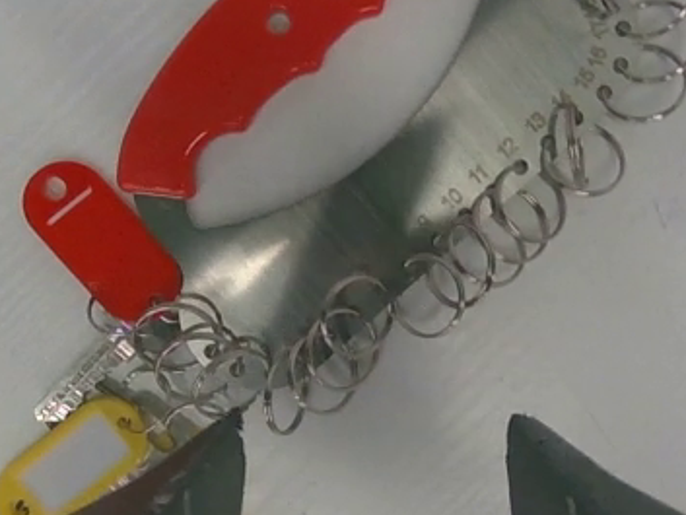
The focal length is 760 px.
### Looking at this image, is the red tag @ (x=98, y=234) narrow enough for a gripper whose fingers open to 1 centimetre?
No.

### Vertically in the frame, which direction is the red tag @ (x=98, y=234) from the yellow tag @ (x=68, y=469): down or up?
up

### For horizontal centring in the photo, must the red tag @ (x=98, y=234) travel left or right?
right

